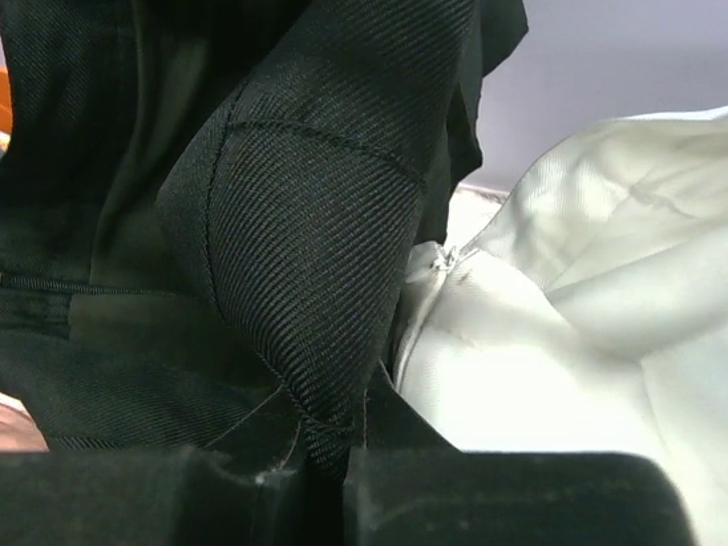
> In this picture, how far from the camera is pixel column 319, row 331 (centimeters)? Number only.
9.1
> between pixel column 715, row 72 and pixel column 364, row 269 which is further from camera
pixel column 715, row 72
> Going by depth from the camera, is pixel column 24, row 225 the nearer one relative to pixel column 311, row 69? (yes/no)
no
> Estimate how far pixel column 364, row 269 lies from pixel column 319, row 331 in the physical scene. Use centimeters. Number only.
1.4
> camera to pixel column 194, row 400 distance pls
Use centimeters. Number only.
15.0
> what is distance of pixel column 355, row 205 to the camera
Use centimeters. Number only.
9.3
